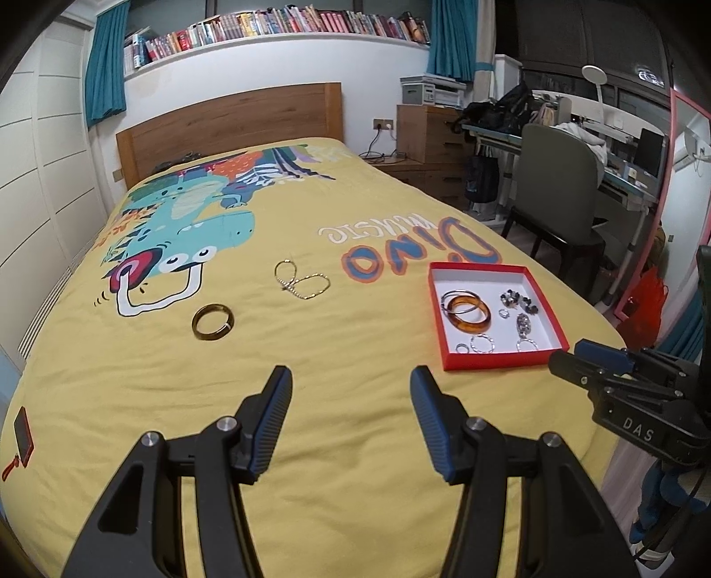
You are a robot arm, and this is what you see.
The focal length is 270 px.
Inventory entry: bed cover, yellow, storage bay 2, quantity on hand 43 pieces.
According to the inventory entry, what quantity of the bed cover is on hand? 43 pieces
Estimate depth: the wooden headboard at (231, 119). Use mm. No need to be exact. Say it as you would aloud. one thousand three hundred thirty-nine millimetres
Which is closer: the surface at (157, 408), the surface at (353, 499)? the surface at (353, 499)
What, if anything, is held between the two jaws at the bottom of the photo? The jaws are open and hold nothing.
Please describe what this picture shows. A bedroom is seen from above open black gripper jaws, with a bangle, a chain and a red-rimmed box of jewelry lying on a yellow dinosaur-print bed cover, and a bookshelf and a desk with a chair in the background.
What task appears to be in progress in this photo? Sorting jewelry into a box
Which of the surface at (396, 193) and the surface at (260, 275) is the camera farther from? the surface at (396, 193)
